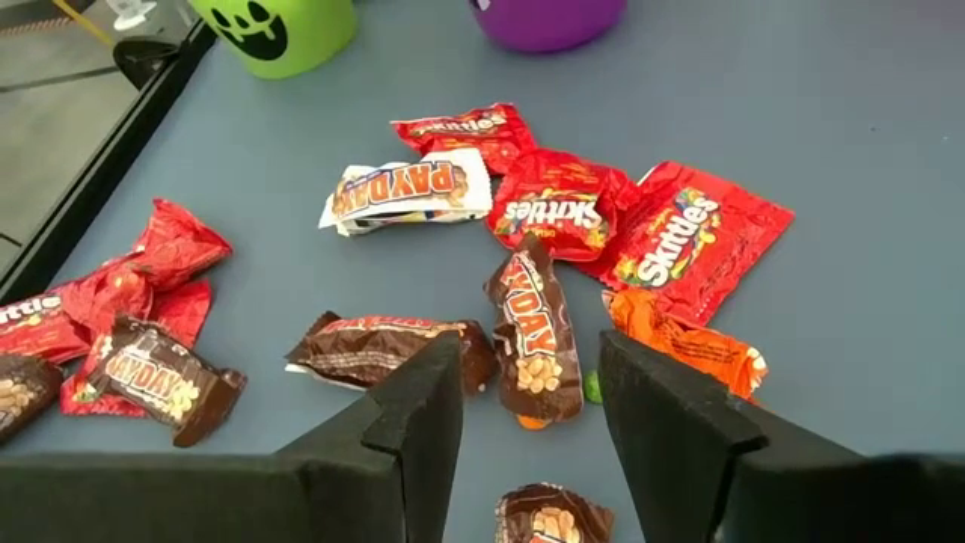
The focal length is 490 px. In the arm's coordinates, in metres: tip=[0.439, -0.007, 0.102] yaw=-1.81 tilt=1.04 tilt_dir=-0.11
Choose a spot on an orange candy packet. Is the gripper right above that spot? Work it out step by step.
Orange candy packet: at (718, 355)
Going straight down, the gripper lands at: (570, 488)
Gap right in the picture ≈ 0.062 m
Gap up in the picture ≈ 0.038 m
Picture right, in the arm's axes = (cos(yaw), sin(yaw)) = (cos(-1.81), sin(-1.81)) = (-0.237, -0.972)
Picture up, in the arm's axes = (-sin(yaw), cos(yaw)) = (0.972, -0.237)
Move = gap right · picture right + gap up · picture up = 0.062 · (-0.237, -0.972) + 0.038 · (0.972, -0.237) = (0.022, -0.069) m
Target = tip + move = (0.439, -0.007) + (0.022, -0.069) = (0.461, -0.076) m
Length of the move = √(0.022² + (-0.069)²) = 0.072 m
Lined up (within 0.02 m)? 0.072 ≥ 0.02, so no
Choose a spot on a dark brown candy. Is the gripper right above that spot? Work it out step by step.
Dark brown candy: at (545, 515)
Going straight down, the gripper lands at: (570, 488)
Gap right in the picture ≈ -0.008 m
Gap up in the picture ≈ -0.013 m
Picture right, in the arm's axes = (cos(yaw), sin(yaw)) = (cos(-1.81), sin(-1.81)) = (-0.237, -0.972)
Picture up, in the arm's axes = (-sin(yaw), cos(yaw)) = (0.972, -0.237)
Move = gap right · picture right + gap up · picture up = -0.008 · (-0.237, -0.972) + (-0.013) · (0.972, -0.237) = (-0.011, 0.011) m
Target = tip + move = (0.439, -0.007) + (-0.011, 0.011) = (0.428, 0.004) m
Length of the move = √((-0.011)² + 0.011²) = 0.016 m
Lined up (within 0.02 m)? 0.016 < 0.02, so yes
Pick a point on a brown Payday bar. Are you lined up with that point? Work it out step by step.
Brown Payday bar: at (148, 370)
Going straight down, the gripper lands at: (570, 488)
Gap right in the picture ≈ -0.206 m
Gap up in the picture ≈ 0.062 m
Picture right, in the arm's axes = (cos(yaw), sin(yaw)) = (cos(-1.81), sin(-1.81)) = (-0.237, -0.972)
Picture up, in the arm's axes = (-sin(yaw), cos(yaw)) = (0.972, -0.237)
Move = gap right · picture right + gap up · picture up = -0.206 · (-0.237, -0.972) + 0.062 · (0.972, -0.237) = (0.109, 0.186) m
Target = tip + move = (0.439, -0.007) + (0.109, 0.186) = (0.548, 0.179) m
Length of the move = √(0.109² + 0.186²) = 0.216 m
Lined up (within 0.02 m)? 0.216 ≥ 0.02, so no
